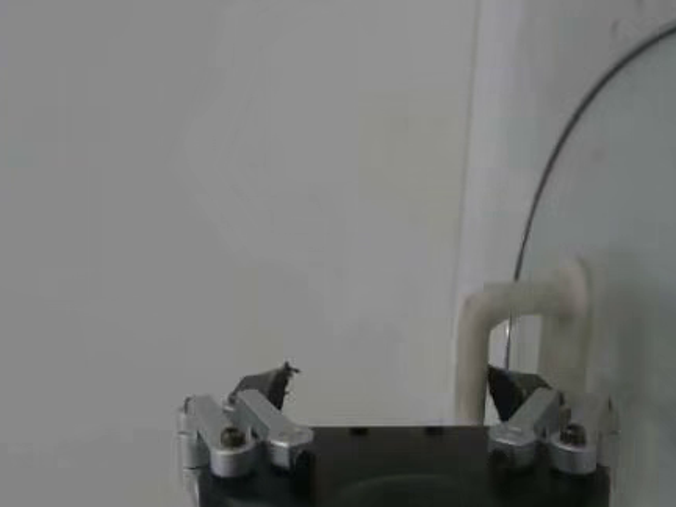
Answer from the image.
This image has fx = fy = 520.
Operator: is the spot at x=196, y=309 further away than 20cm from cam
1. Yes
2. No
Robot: 1.
